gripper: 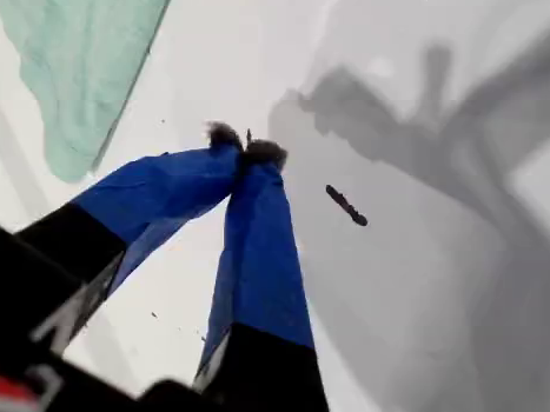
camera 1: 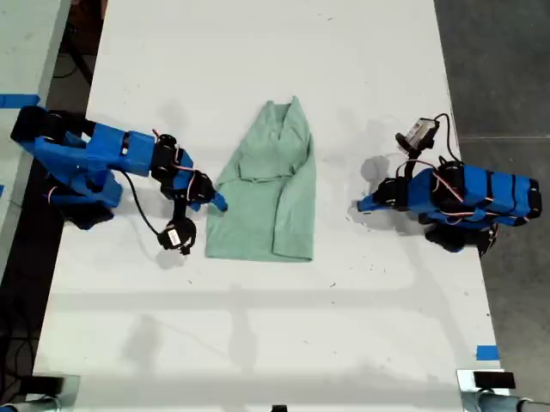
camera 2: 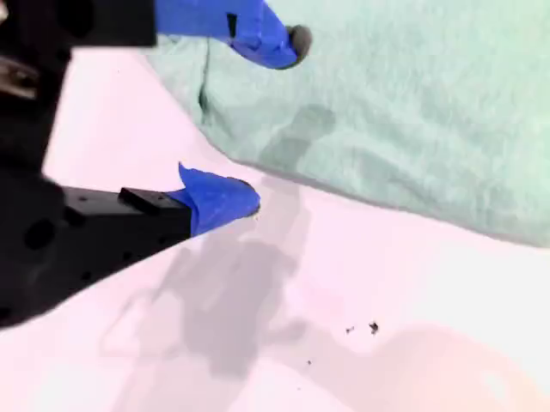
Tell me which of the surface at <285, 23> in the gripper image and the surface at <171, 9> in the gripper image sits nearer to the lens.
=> the surface at <285, 23> in the gripper image
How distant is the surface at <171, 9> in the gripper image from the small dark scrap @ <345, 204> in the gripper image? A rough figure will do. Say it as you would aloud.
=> eleven centimetres
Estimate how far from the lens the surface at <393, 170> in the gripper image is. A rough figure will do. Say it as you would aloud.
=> eighteen centimetres
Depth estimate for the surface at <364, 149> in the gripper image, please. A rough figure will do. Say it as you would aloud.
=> nineteen centimetres
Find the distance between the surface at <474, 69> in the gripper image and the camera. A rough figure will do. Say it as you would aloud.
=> sixteen centimetres
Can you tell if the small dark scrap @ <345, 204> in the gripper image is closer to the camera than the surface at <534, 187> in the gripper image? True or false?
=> false
